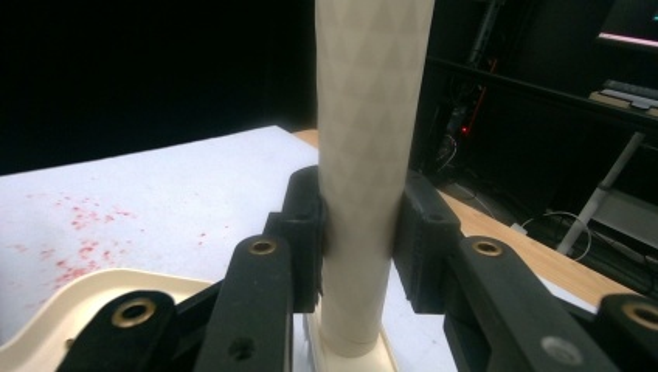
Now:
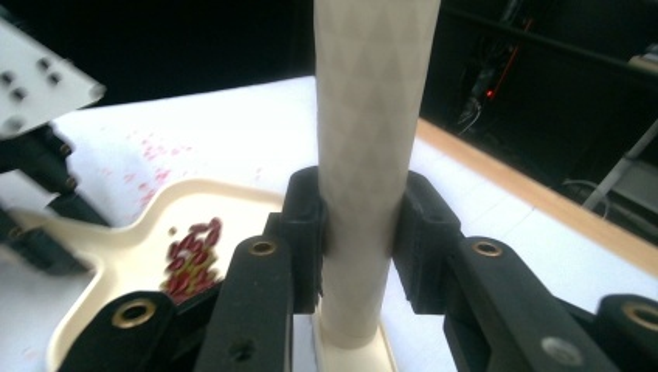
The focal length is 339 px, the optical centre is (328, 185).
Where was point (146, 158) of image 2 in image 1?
[73, 229]
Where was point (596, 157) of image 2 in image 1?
[573, 187]
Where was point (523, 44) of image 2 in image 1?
[489, 83]
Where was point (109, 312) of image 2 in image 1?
on the gripper
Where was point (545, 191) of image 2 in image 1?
[520, 236]
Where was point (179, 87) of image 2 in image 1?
[148, 138]
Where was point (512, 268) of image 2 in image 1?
on the gripper
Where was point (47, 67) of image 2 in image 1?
out of view
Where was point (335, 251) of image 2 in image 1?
on the gripper
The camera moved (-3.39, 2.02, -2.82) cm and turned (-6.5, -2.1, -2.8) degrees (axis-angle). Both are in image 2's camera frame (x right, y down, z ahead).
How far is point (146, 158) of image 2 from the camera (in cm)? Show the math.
Same point in image 1: (73, 229)
Lens distortion: small
Without the rotation = (73, 229) rotated by (6.5, 2.1, 2.8) degrees = (93, 178)
Shift in x = 93 − 146 = -53 px
Pixels from centre = 93 − 328 = -235 px
Depth = (focal length × move right − pixels from centre × move ahead) / shift = (339 × (-3.39) − (-235) × (-2.82)) / (-53) = (-1149.21 − 662.7) / (-53) = -1811.91 / (-53) = 34.2 cm
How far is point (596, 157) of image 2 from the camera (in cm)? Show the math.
Same point in image 1: (573, 187)
Lens distortion: small
Without the rotation = (573, 187) rotated by (6.5, 2.1, 2.8) degrees = (594, 161)
Shift in y = 161 − 157 = 4 px, too small to triangulate
Estimated depth ≈ 139.2 cm
